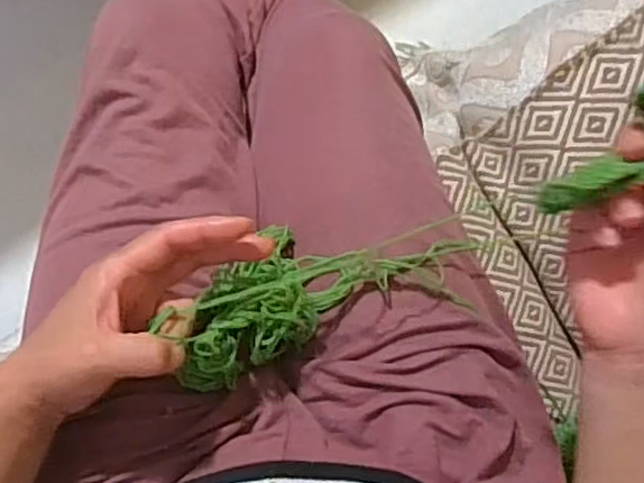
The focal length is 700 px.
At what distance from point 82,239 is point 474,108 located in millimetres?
303

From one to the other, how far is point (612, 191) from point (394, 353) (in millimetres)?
162

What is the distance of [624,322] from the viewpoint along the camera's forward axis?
0.326 meters

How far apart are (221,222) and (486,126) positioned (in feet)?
0.866

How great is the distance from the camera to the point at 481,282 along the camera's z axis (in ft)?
1.526

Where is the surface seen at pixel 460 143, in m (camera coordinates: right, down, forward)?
(0.103, -0.069, 0.541)

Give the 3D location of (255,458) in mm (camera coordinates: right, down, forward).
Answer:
(-39, 126, 389)

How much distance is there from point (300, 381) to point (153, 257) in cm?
12.9

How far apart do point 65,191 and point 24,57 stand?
0.502 m

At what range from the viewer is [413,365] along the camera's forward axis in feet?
1.372

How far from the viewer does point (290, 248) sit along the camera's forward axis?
45.8 cm

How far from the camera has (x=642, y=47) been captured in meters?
0.510

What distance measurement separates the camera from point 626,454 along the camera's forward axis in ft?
1.102

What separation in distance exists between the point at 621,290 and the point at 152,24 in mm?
338

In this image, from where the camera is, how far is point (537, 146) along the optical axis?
51.9 cm

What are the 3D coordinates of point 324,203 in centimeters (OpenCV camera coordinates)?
(0.2, -2.1, 46.0)

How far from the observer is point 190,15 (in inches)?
20.18

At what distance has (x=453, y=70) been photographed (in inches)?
22.74
